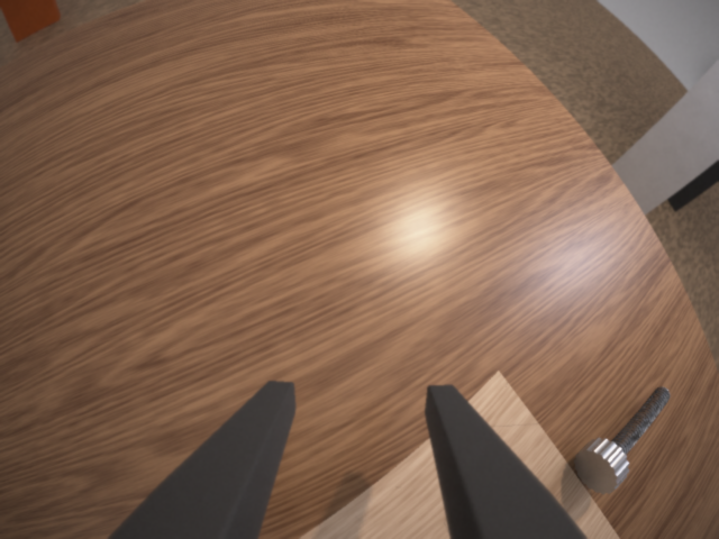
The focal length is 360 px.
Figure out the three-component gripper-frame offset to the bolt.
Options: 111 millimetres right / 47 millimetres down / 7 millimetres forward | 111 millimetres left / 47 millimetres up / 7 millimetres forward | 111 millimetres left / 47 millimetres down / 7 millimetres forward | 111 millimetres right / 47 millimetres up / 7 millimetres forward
111 millimetres right / 47 millimetres down / 7 millimetres forward
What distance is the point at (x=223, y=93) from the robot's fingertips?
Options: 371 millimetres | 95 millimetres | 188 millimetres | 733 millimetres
188 millimetres
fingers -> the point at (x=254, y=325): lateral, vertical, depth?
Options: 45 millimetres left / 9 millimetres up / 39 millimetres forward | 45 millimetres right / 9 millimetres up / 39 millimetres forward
45 millimetres left / 9 millimetres up / 39 millimetres forward
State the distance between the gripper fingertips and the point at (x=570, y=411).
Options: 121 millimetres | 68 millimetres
121 millimetres
